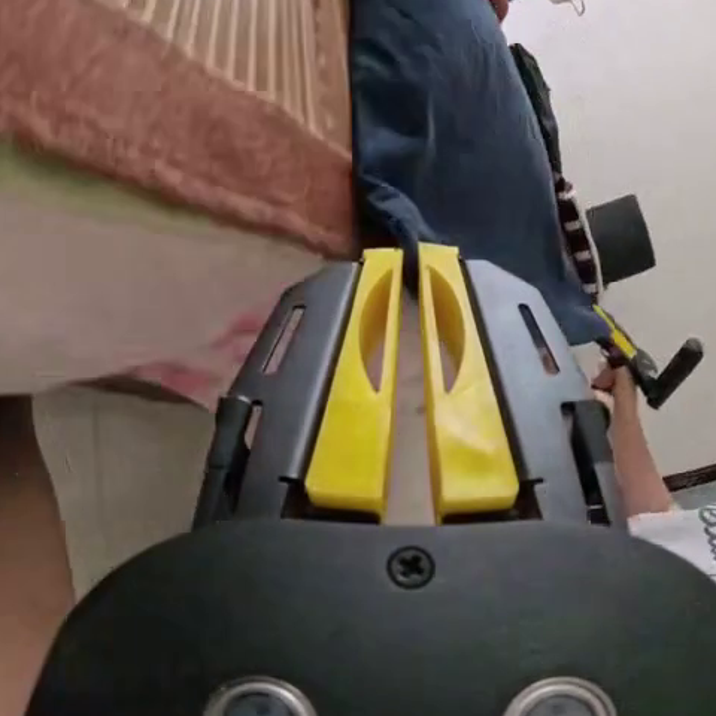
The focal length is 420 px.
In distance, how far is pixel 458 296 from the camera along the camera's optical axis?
3.94 inches

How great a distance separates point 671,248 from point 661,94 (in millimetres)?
1283

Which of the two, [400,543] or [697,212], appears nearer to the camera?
[400,543]

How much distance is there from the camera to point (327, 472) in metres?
0.07

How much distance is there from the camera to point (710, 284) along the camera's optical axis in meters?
2.38

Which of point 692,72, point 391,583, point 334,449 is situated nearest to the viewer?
point 391,583

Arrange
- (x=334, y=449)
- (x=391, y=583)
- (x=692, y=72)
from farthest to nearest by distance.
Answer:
(x=692, y=72)
(x=334, y=449)
(x=391, y=583)

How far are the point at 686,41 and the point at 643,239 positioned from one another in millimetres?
2026

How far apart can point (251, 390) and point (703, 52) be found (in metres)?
4.09

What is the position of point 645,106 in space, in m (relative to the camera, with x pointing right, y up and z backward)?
(2.297, 1.884, -2.413)

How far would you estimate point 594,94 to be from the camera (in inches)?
103.82

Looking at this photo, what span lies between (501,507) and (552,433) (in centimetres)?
1.7

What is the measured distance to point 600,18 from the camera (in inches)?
96.27

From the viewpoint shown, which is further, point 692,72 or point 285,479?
point 692,72

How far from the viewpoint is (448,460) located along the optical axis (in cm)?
7.2

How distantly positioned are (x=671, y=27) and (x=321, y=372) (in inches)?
165.73

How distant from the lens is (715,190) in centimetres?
222.0

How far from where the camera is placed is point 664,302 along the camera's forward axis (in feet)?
8.55

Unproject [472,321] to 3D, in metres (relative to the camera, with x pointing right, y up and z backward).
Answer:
(0.026, 0.008, -0.093)

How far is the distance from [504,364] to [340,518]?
0.04m

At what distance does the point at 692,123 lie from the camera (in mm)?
2207

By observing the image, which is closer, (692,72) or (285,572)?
(285,572)

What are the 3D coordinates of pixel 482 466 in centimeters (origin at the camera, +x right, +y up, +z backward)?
(2.1, -1.9, -7.1)
